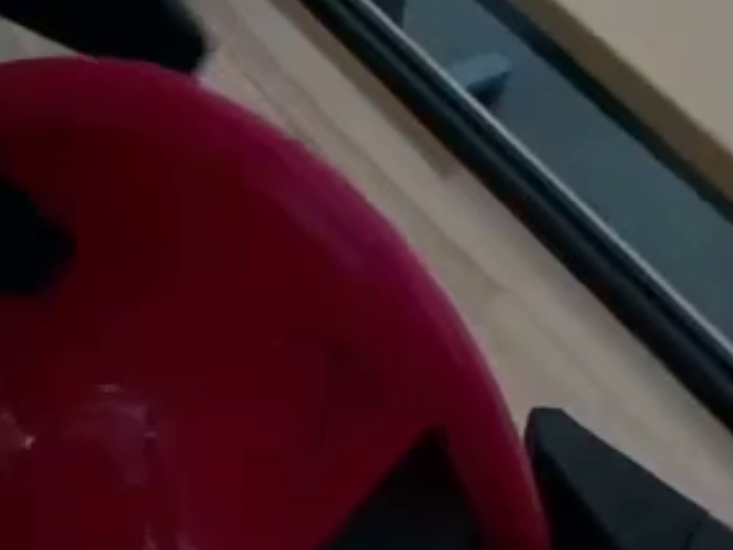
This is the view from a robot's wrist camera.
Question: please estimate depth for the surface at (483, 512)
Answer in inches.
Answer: around 3.2 inches

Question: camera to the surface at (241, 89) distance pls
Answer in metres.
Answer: around 0.497 metres

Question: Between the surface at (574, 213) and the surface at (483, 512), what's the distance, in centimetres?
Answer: around 38.1 centimetres

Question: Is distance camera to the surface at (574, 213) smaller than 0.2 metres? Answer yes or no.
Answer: no

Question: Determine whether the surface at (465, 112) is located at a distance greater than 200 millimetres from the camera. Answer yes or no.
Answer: yes

